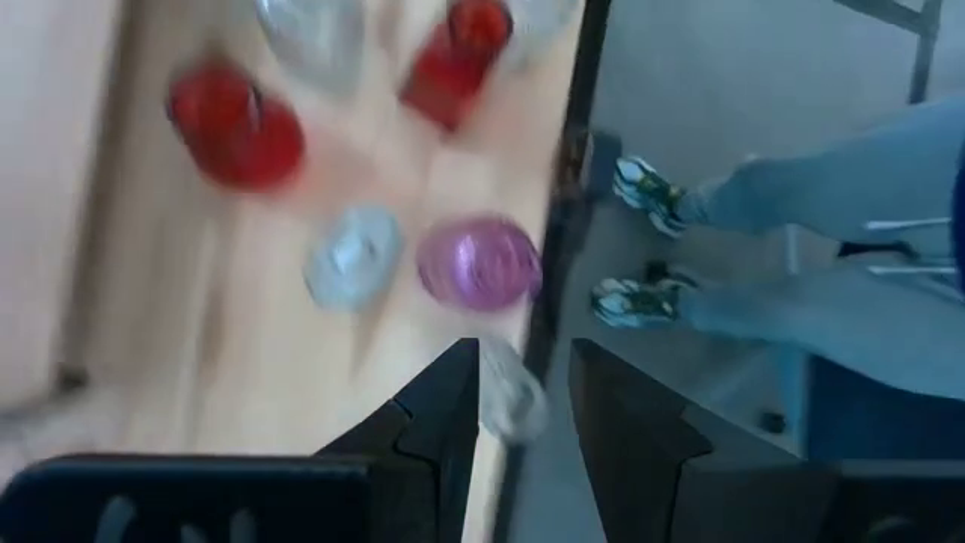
Input: Where do I need to move, side to side and up and down, to be pointing at the red vase seen at (238, 128)? Reply in plain English.
Output: It needs 13.2 centimetres left and 4.2 centimetres up.
Input: Teleop check — nudging the hand 9 centimetres forward, would it still be short of the red vase seen at (238, 128)? Return a boolean.
Output: True
